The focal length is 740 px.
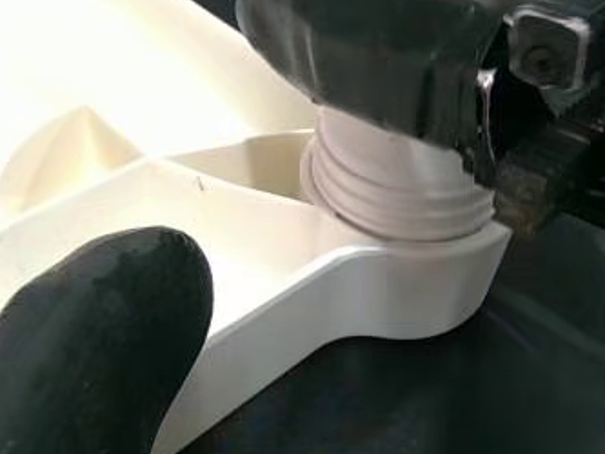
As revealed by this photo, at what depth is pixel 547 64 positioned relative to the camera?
0.10m

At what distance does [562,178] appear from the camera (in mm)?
101

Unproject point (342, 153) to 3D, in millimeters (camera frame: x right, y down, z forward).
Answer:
(9, -16, 156)

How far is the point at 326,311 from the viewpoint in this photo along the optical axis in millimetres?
161

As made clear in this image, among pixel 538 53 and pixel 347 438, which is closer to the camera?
pixel 538 53

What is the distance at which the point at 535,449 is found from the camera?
6.08 inches

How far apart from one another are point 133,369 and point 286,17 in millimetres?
70

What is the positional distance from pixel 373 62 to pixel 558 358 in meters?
0.10

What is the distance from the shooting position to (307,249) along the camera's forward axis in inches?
6.65

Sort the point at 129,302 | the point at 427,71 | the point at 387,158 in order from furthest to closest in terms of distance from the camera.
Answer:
1. the point at 387,158
2. the point at 427,71
3. the point at 129,302

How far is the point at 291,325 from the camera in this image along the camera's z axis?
155 millimetres

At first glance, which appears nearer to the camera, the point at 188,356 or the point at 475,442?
the point at 188,356

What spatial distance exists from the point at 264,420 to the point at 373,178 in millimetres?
56

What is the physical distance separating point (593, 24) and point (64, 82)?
160 millimetres

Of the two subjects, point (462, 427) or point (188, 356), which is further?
point (462, 427)

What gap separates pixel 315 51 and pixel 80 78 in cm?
11.4

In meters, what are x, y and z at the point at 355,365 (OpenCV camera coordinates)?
(0.012, 0.031, 0.169)

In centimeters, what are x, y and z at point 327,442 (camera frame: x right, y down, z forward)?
(0.6, 4.4, 15.4)

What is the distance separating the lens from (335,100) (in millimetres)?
124

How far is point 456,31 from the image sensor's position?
0.344 feet

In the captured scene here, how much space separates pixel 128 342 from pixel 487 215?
102mm

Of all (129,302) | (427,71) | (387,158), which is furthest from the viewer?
(387,158)

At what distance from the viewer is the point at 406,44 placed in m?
0.11
